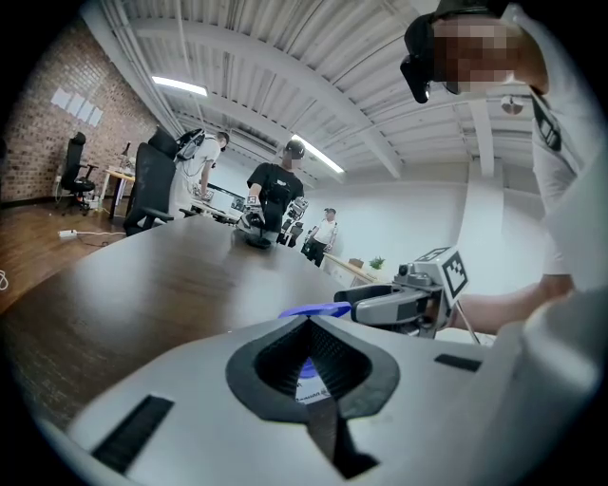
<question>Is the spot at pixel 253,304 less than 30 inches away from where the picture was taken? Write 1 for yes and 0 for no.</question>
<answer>1</answer>
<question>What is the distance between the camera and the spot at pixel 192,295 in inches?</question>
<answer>around 7.8 inches</answer>
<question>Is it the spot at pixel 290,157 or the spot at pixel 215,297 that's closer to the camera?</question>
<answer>the spot at pixel 215,297</answer>
